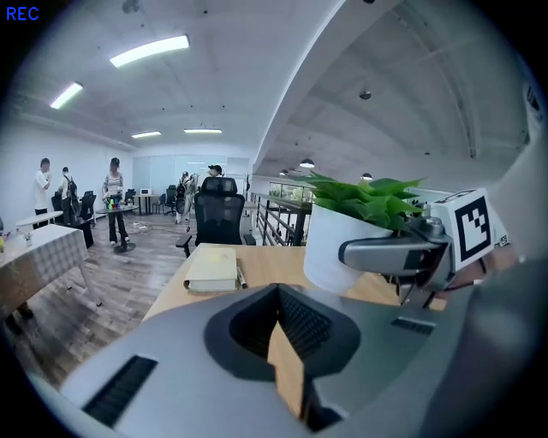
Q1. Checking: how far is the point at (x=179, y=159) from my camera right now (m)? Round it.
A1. about 4.0 meters

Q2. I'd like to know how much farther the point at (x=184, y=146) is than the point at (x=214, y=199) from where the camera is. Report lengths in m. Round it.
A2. about 2.7 meters

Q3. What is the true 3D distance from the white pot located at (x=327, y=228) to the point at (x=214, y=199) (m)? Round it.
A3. about 1.3 meters

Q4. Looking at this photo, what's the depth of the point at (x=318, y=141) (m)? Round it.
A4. about 4.5 meters

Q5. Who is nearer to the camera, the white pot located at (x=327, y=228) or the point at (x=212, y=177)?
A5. the white pot located at (x=327, y=228)

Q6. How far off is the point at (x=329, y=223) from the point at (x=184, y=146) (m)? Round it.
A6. about 5.8 meters

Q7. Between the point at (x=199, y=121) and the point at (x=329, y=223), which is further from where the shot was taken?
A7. the point at (x=199, y=121)

